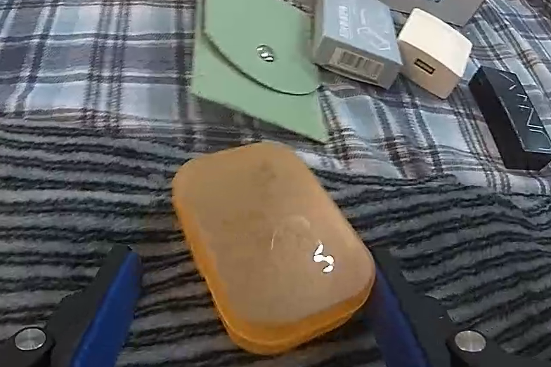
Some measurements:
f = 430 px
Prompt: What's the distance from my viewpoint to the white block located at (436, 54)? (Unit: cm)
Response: 23.1

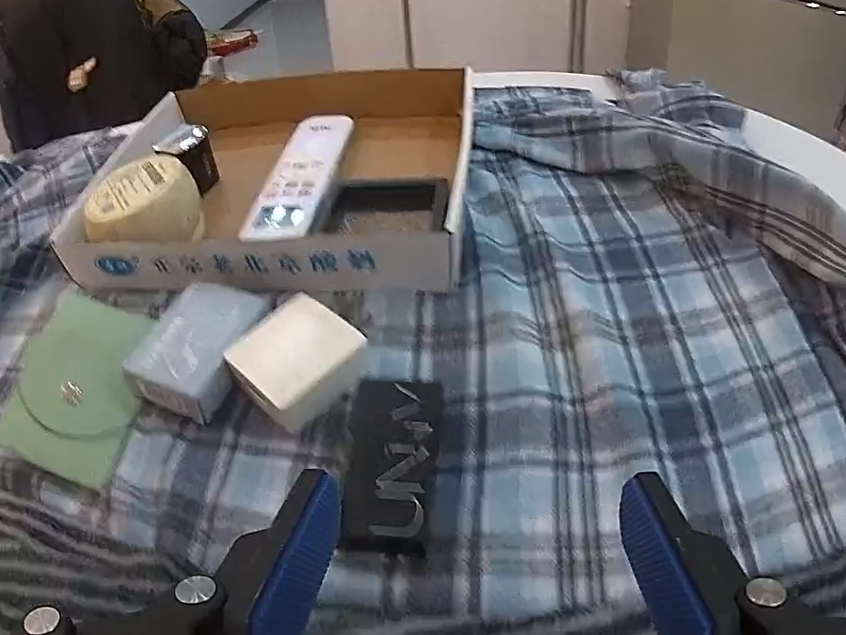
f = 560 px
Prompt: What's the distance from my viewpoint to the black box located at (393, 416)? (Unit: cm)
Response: 20.8

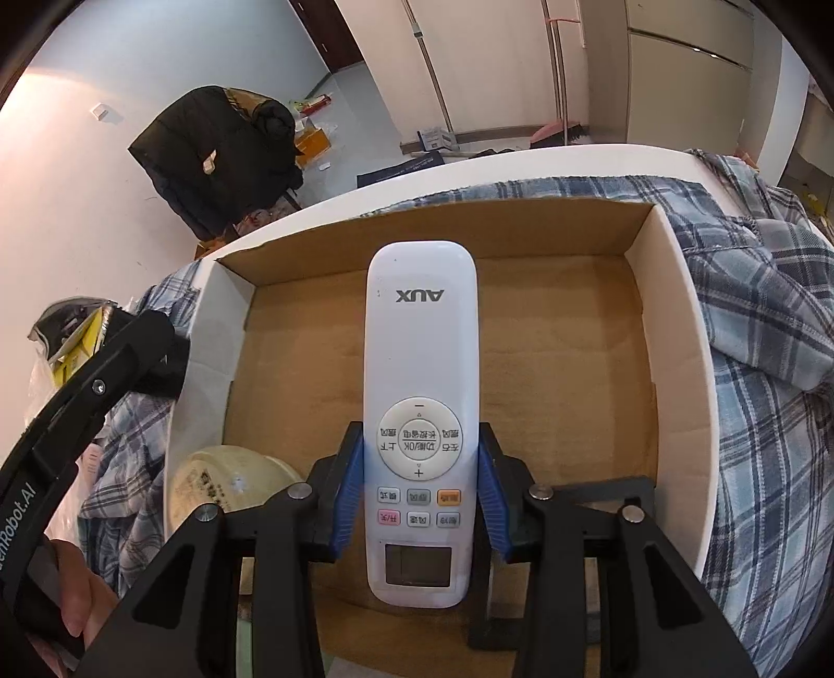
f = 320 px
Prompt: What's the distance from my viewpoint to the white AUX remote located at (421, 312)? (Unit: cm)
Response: 11.1

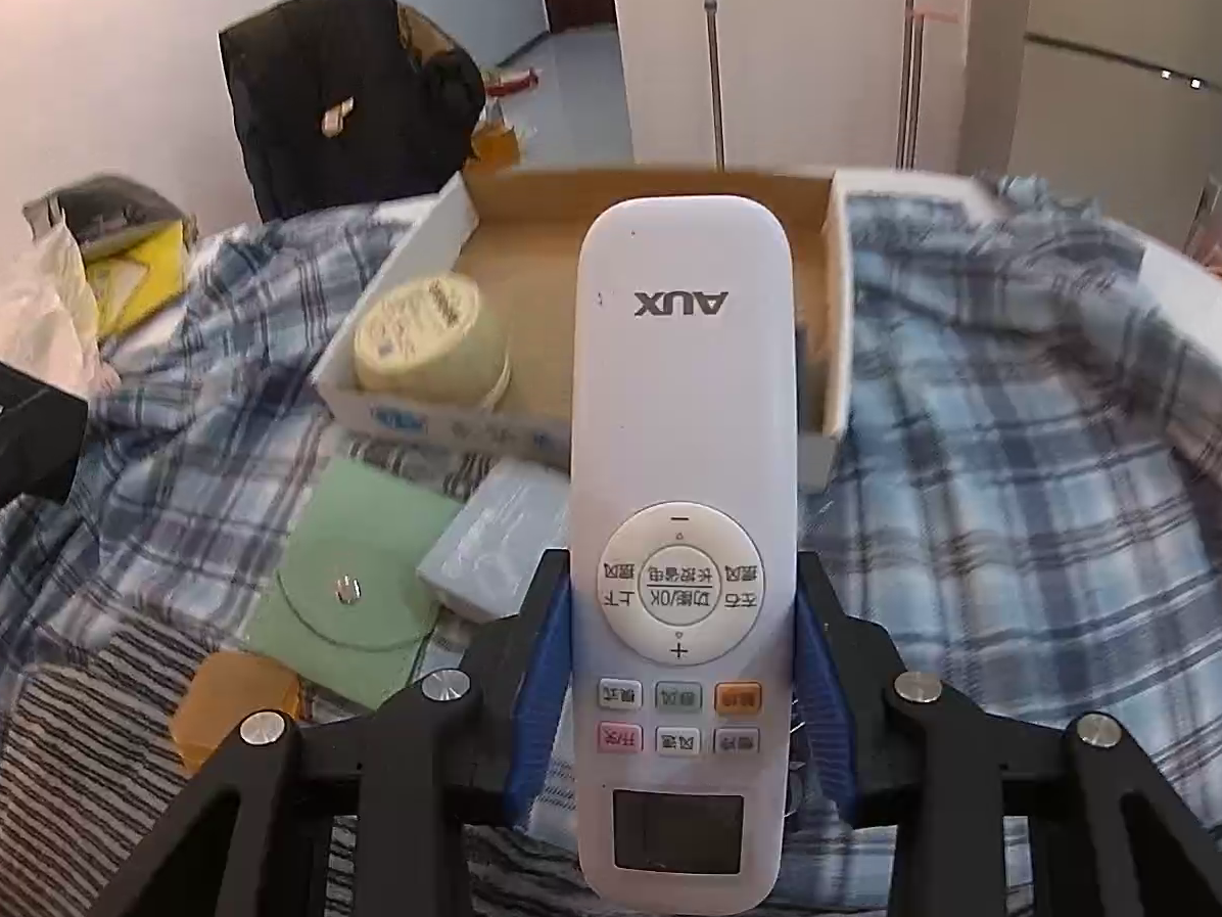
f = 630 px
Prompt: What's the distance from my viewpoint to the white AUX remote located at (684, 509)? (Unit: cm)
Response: 10.5

